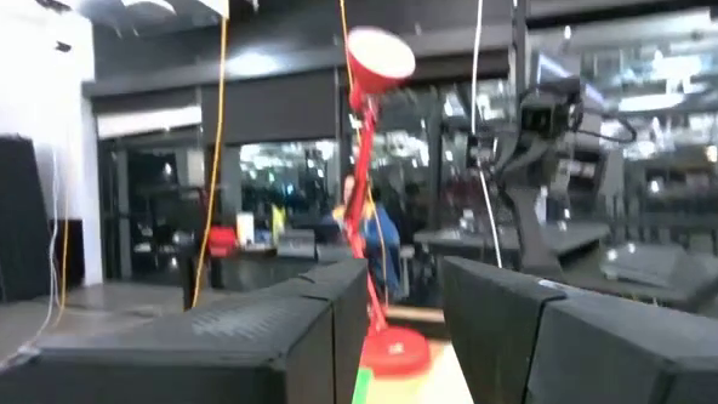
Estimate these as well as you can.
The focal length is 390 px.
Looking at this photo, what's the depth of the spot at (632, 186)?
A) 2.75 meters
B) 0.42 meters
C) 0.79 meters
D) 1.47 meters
A

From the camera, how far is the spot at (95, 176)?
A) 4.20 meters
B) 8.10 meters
A

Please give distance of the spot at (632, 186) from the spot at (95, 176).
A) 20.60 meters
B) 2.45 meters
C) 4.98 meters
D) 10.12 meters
C

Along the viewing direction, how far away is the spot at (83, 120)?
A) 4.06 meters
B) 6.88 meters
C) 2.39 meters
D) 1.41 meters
A

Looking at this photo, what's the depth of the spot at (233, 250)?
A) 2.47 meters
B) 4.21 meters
A

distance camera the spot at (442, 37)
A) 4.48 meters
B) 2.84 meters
B

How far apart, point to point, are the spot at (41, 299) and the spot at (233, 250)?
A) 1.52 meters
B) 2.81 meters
B

